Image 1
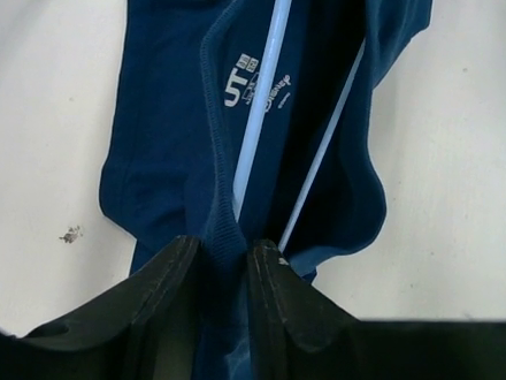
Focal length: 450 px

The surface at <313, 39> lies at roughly 0.182m from the camera.
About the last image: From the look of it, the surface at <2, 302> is 0.404m from the camera.
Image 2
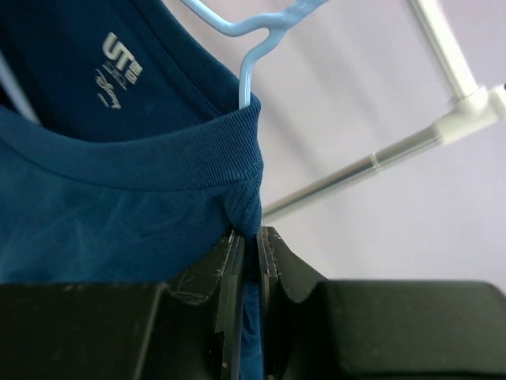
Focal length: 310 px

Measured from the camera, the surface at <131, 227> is 0.156m away.
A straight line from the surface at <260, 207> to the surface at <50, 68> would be 0.141m long.
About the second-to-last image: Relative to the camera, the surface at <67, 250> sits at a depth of 0.417m.
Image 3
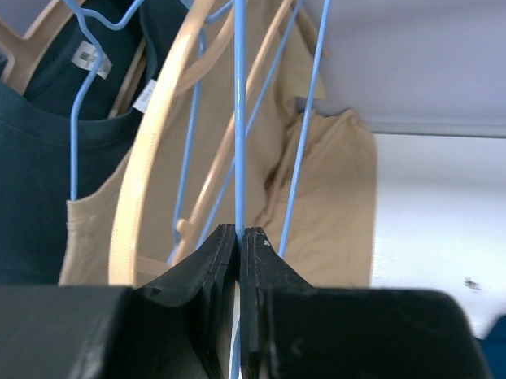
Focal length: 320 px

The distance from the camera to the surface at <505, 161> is 0.533m.
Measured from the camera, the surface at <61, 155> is 0.271m away.
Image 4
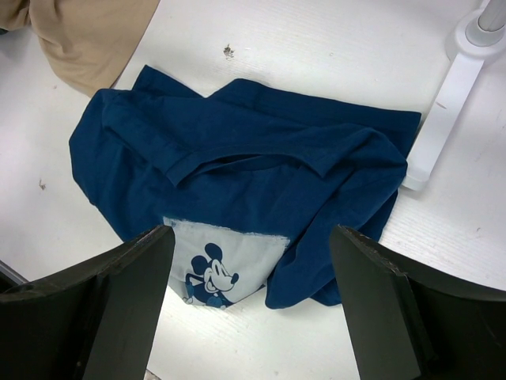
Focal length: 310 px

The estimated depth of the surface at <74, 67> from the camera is 0.490m.
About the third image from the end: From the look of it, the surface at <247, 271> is 0.122m from the camera.
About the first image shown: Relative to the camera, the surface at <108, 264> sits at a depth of 0.413m.
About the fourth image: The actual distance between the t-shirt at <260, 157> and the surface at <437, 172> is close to 0.206m.
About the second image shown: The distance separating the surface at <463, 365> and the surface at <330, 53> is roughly 0.515m.
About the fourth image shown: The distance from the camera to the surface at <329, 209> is 0.344m.
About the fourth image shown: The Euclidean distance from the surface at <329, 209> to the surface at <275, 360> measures 0.198m.
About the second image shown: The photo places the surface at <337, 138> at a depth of 0.531m.
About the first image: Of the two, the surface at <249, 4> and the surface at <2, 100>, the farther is the surface at <2, 100>.
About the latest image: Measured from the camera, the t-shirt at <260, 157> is 0.386m away.
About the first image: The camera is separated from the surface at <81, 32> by 0.477m.
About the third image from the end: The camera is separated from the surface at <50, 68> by 0.168m.
